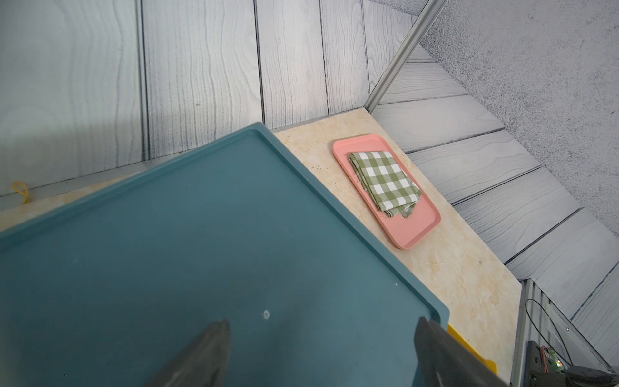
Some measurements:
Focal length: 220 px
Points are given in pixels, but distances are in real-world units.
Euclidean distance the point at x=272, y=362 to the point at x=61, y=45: 0.332 m
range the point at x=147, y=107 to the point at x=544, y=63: 0.791 m
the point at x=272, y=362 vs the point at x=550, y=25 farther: The point at x=550, y=25
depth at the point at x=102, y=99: 0.260 m
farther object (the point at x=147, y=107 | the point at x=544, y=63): The point at x=544, y=63
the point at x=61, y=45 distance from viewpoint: 0.212 m
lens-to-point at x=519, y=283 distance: 0.622 m
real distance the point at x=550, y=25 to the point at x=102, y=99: 0.821 m
